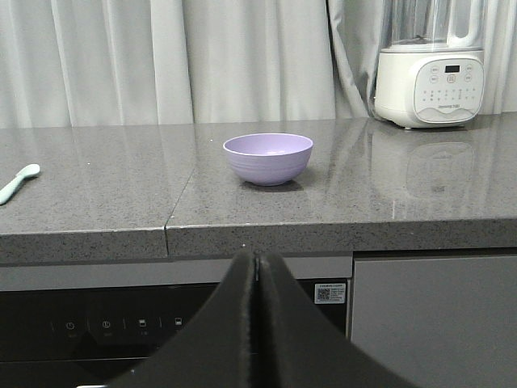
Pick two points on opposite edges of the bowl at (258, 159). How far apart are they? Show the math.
Real size ≈ 11.3 cm
Endpoints: (228, 159), (308, 159)
Apparent size = 308 − 228 = 80 px
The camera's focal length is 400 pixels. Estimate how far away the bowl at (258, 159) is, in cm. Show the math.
Depth = focal length × real size ÷ apparent size = 400 × 11.3 ÷ 80 = 56.5 cm
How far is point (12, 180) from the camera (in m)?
0.624
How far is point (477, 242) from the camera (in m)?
0.481
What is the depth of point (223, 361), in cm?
6.6
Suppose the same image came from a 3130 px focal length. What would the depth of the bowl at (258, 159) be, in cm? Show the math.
Depth = focal length × real size ÷ apparent size = 3130 × 11.3 ÷ 80 = 442.1 cm
